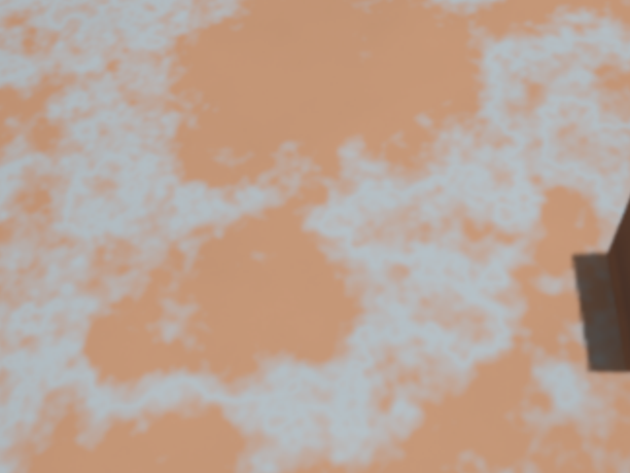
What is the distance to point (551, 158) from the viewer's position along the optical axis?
213 millimetres

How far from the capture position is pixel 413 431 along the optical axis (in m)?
0.176

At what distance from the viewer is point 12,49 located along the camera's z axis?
26.8cm

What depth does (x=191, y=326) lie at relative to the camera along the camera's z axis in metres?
0.200

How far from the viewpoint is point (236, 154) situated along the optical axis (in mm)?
230

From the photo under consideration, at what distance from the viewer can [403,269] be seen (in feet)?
0.657

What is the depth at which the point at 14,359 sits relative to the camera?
0.203m

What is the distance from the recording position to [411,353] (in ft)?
0.613

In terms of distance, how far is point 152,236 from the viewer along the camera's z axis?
218mm
